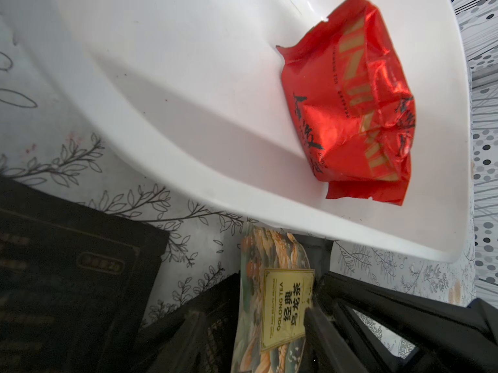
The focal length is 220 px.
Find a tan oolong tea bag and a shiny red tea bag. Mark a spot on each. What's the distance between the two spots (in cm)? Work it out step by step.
Tan oolong tea bag: at (273, 304), depth ≈ 11.6 cm
Shiny red tea bag: at (351, 111), depth ≈ 11.0 cm
Difference in the image plane ≈ 10.1 cm
Depth difference = 11.6 − 11.0 = 0.6 cm
Total distance = √(difference in the image plane² + depth difference²) = √(10.1² + 0.6²) = 10.1 cm
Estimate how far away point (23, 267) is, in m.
0.06
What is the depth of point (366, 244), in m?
0.07
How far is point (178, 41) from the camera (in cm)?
10.0
